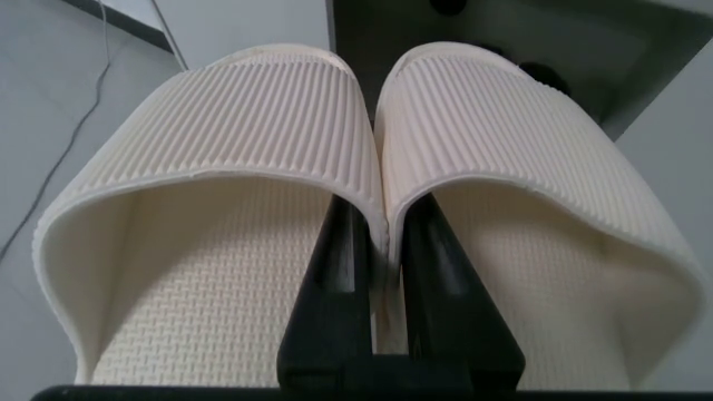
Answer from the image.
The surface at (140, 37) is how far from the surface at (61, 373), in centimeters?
86.1 centimeters
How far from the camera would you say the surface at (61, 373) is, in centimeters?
74.8 centimeters
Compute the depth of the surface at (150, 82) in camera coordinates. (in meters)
1.165 meters
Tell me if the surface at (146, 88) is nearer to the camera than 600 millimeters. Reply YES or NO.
NO
